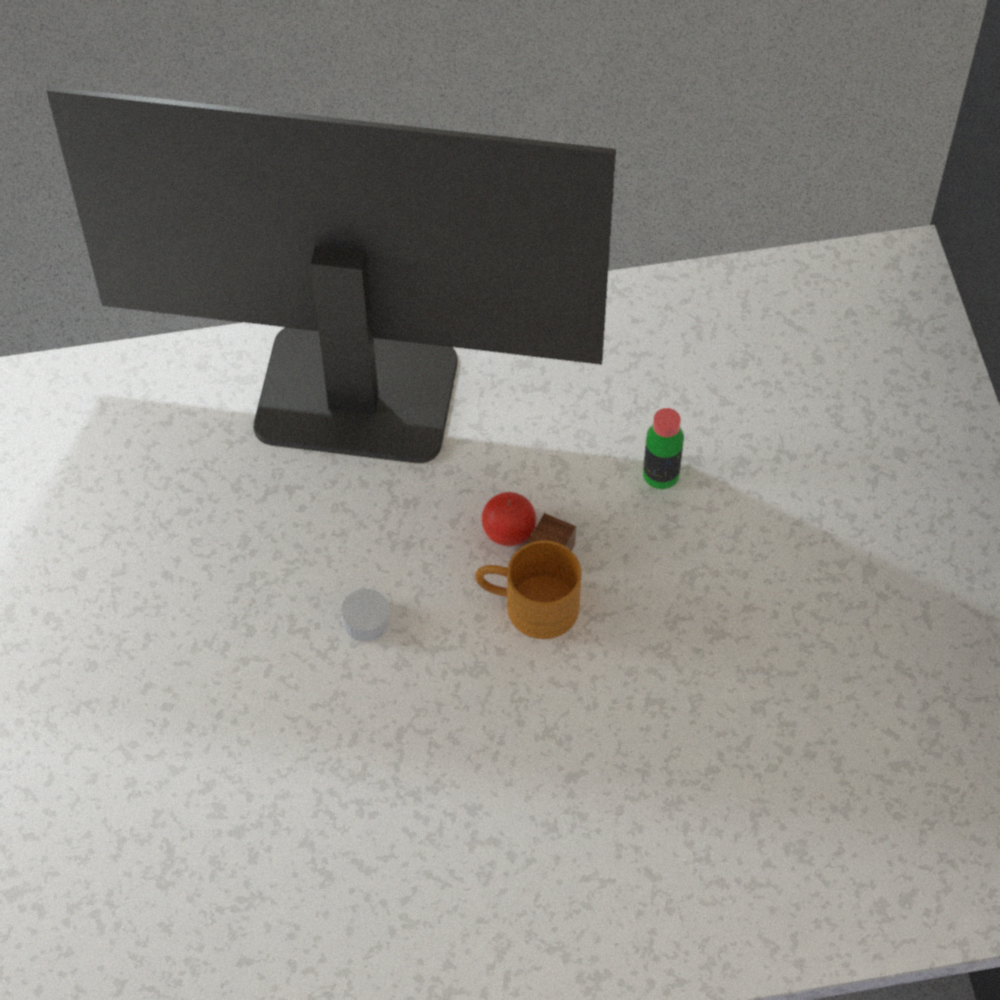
Work out how far the mug at (539, 588) is from the camera's viewpoint. Tell me briefly.
Looks like 241 cm.
What's the distance to the bottle at (663, 450) from the camera position? Answer in a sentence.
It's 241 cm away.
Depth estimate for the cap at (365, 615), please. Answer in a sentence.
It's 237 cm away.
Looking at this photo, what's the depth of the monitor at (344, 251)? Tell me briefly.
231 cm, roughly.
Camera-wise, the surface at (257, 417) or the surface at (195, 324), which is closer? Answer in a sentence.
The surface at (257, 417) is closest.
How far is the mug at (539, 588) to the monitor at (344, 251)? Tell me briefly.
About 43 cm apart.
How far from the camera would you say the surface at (275, 272) is? Answer in a sentence.
I'd say 237 cm.
